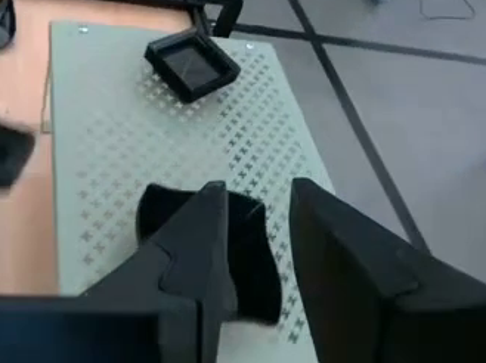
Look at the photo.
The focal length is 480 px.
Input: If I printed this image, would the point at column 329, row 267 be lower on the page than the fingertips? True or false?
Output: True.
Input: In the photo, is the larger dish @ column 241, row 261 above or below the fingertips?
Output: Below.
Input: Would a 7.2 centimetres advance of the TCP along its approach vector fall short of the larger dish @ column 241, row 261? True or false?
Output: True.
